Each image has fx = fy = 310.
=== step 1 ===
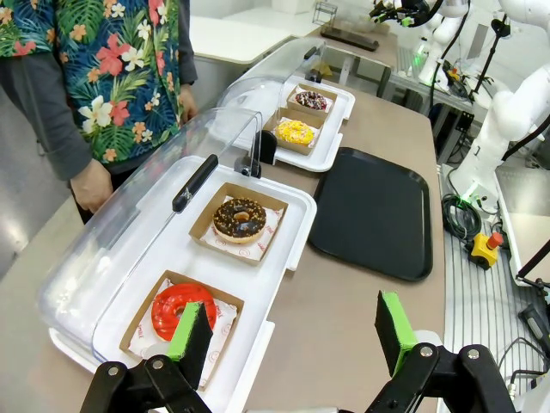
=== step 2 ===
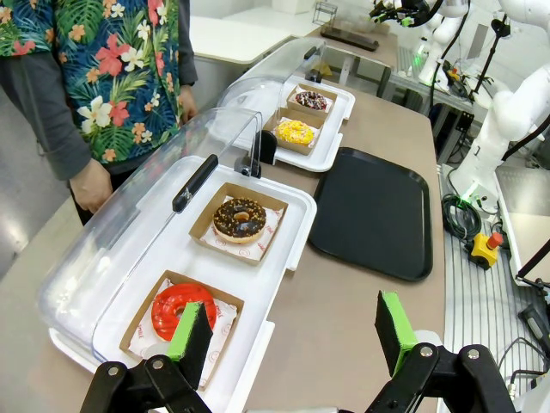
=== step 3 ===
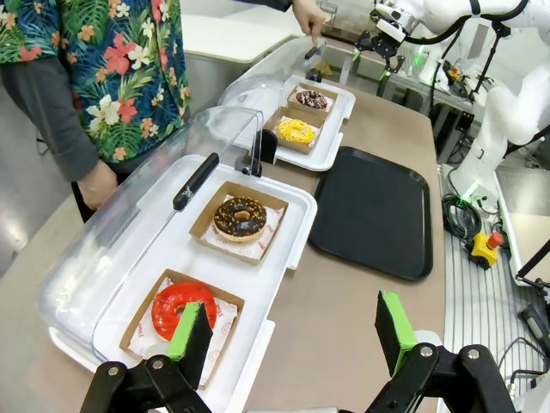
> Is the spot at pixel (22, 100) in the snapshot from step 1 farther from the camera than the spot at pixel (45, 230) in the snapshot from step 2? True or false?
False.
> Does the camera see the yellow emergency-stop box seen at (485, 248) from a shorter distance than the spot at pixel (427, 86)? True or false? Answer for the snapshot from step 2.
True.
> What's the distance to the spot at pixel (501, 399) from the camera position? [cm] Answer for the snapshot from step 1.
6.2 cm.
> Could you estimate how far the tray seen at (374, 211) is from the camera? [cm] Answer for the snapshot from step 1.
64.1 cm.
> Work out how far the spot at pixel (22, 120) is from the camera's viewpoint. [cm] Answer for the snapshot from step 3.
185.5 cm.
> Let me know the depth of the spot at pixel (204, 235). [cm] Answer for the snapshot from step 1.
53.0 cm.
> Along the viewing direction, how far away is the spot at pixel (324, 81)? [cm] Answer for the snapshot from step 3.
105.1 cm.
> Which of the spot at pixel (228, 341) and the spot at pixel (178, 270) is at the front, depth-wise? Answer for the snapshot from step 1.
The spot at pixel (228, 341).
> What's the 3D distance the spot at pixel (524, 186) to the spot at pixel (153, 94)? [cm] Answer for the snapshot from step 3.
126.7 cm.
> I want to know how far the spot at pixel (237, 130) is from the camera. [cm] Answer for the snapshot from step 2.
45.4 cm.
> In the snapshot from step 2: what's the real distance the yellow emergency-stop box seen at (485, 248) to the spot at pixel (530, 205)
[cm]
36.4 cm.
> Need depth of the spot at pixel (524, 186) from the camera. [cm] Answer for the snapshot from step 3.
92.1 cm.
